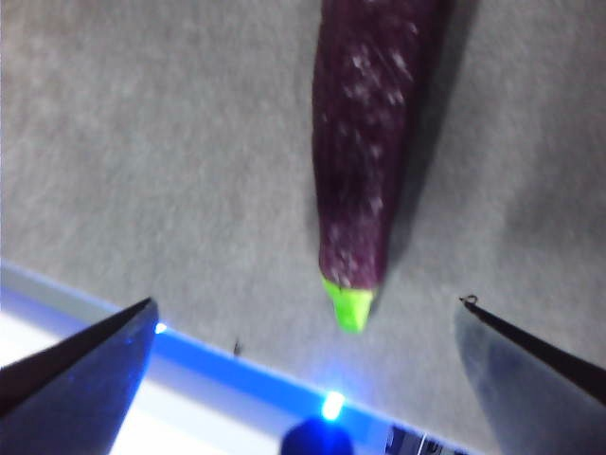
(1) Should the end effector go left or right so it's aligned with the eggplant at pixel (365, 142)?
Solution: right
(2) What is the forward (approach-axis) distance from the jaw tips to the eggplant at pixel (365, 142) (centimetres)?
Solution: roughly 3.0 cm
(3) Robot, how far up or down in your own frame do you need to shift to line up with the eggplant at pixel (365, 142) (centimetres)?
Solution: up: 4.6 cm
